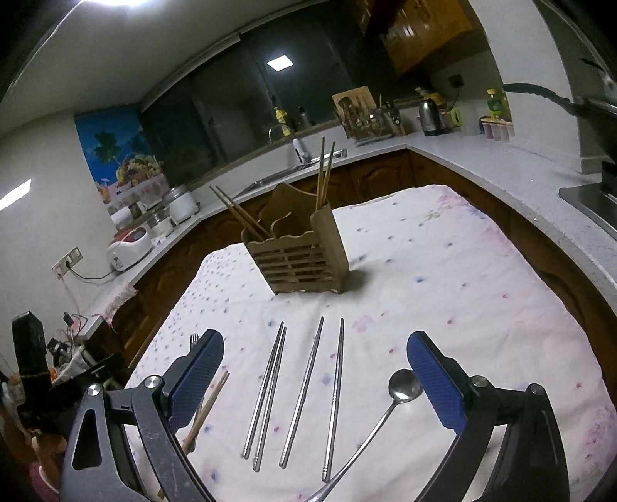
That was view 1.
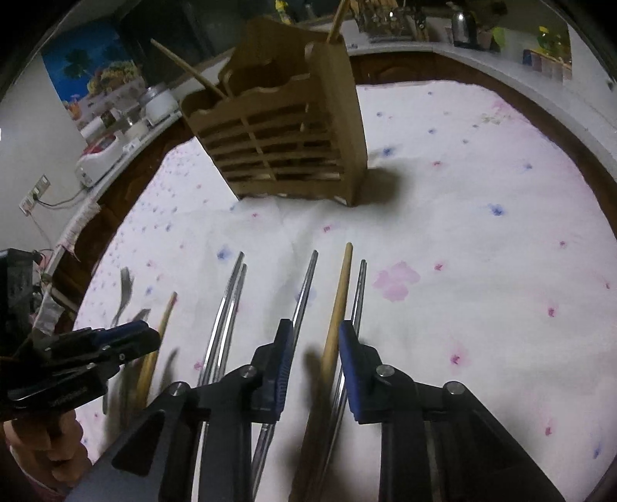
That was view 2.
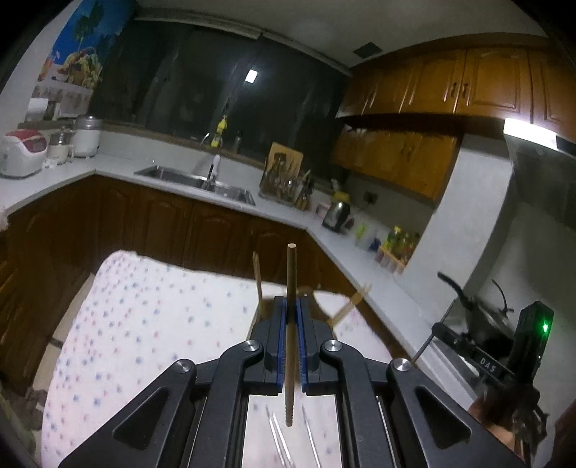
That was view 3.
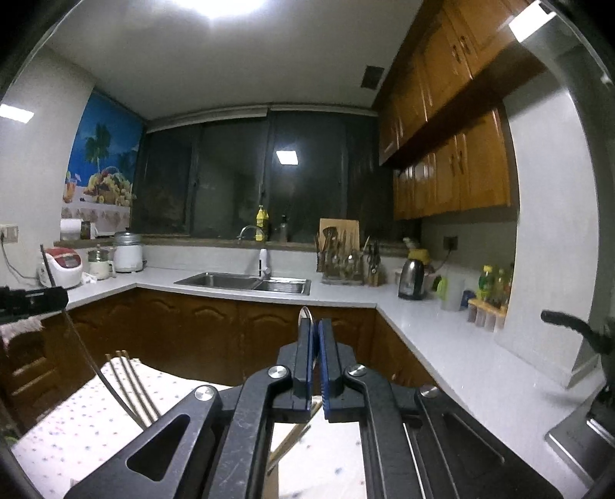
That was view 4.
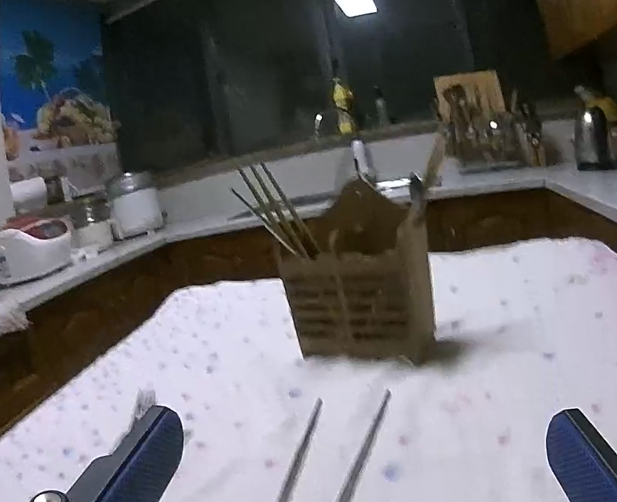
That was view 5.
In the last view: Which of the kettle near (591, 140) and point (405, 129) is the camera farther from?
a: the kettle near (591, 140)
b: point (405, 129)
b
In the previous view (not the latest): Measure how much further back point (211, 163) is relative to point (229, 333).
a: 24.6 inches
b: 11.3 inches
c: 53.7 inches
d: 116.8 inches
a
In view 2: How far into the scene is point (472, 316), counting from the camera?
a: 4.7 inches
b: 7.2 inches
a
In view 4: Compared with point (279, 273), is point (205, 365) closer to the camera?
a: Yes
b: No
a
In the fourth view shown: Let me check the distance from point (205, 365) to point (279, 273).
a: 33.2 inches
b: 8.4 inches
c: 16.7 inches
a
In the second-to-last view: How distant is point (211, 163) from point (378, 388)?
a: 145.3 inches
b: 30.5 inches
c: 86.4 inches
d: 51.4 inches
c
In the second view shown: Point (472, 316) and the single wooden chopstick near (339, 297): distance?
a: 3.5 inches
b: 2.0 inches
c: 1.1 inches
a
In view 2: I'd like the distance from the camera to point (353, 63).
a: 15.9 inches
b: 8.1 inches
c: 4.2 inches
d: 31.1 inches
d
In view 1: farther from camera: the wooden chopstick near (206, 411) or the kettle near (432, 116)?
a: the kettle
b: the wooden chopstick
a
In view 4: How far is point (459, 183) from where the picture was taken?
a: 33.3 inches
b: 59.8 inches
a
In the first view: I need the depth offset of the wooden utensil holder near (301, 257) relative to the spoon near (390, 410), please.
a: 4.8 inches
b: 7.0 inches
b
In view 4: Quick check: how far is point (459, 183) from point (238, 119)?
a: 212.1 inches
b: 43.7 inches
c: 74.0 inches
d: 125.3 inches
c
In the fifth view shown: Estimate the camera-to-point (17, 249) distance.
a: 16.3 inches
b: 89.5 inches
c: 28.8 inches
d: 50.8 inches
d
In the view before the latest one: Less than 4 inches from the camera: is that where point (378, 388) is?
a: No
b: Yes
b
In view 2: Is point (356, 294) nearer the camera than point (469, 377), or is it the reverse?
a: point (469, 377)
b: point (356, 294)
a
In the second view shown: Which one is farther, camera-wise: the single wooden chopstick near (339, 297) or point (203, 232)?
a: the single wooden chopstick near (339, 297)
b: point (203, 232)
b
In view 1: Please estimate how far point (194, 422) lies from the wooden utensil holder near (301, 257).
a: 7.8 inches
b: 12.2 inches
b
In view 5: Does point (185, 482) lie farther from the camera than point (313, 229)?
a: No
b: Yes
a
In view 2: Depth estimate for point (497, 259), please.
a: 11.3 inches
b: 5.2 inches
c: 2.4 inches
b
